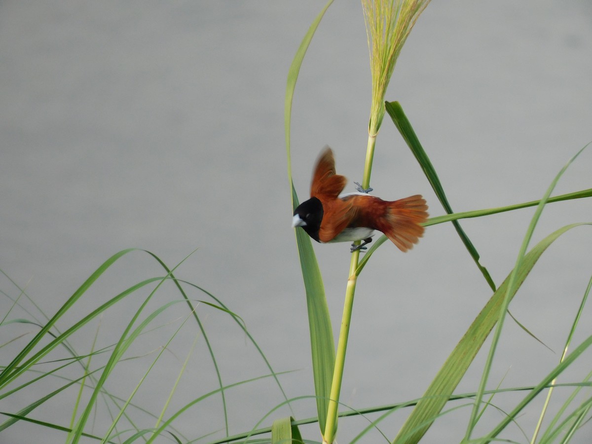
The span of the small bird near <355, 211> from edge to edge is 5.1 cm.
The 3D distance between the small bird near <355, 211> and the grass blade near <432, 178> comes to 7.0 cm.
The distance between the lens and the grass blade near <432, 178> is 68.7 cm.
